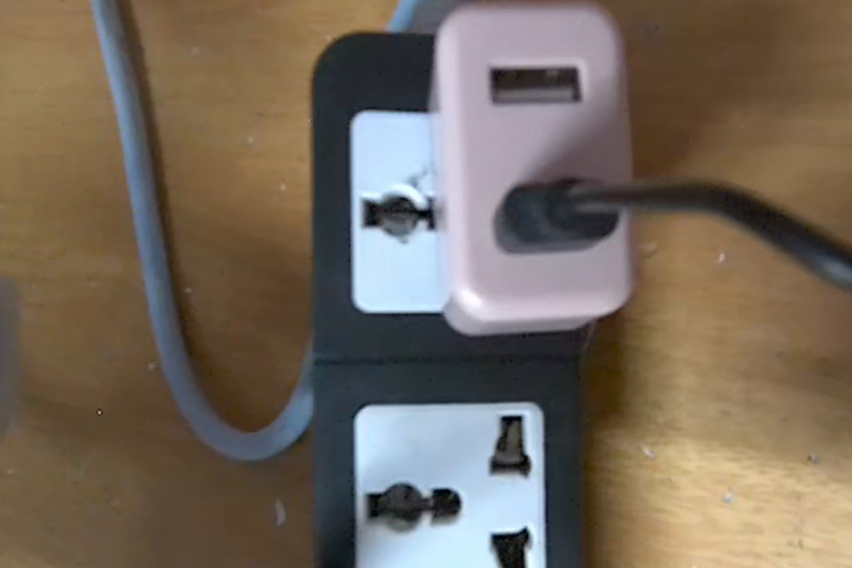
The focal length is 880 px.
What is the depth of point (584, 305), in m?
0.119
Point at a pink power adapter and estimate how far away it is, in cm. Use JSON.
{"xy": [523, 59], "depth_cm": 12.0}
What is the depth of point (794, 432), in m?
0.167
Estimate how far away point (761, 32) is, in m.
0.172
